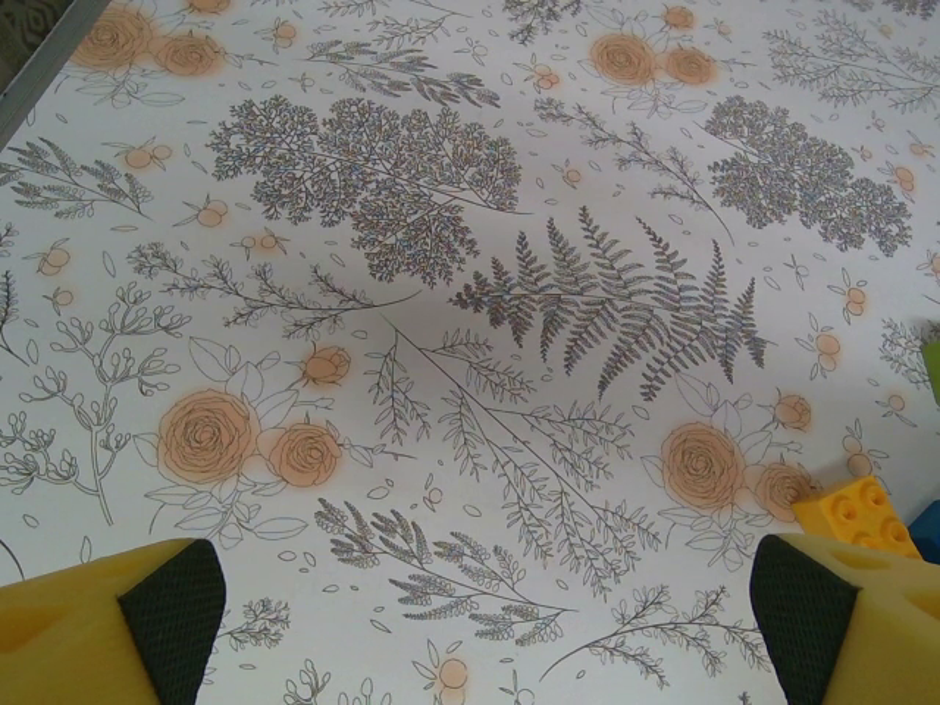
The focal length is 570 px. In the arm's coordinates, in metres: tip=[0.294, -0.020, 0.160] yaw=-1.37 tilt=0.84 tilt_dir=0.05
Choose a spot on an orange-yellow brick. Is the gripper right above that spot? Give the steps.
Orange-yellow brick: at (859, 514)
Where the gripper would land: (427, 571)
Offset right in the image ~ 0.182 m
Offset up in the image ~ 0.020 m
Image right, in the arm's axes = (cos(yaw), sin(yaw)) = (cos(-1.37), sin(-1.37)) = (0.199, -0.980)
Image up, in the arm's axes = (-sin(yaw), cos(yaw)) = (0.980, 0.199)
Move = offset right * image right + offset up * image up = 0.182 * (0.199, -0.980) + 0.020 * (0.980, 0.199) = (0.056, -0.174) m
Target = tip + move = (0.294, -0.020) + (0.056, -0.174) = (0.350, -0.194) m
Distance to move = sqrt(0.056**2 + (-0.174)**2) = 0.183 m
Lined up (within 0.02 m)? 0.183 >= 0.02, so no
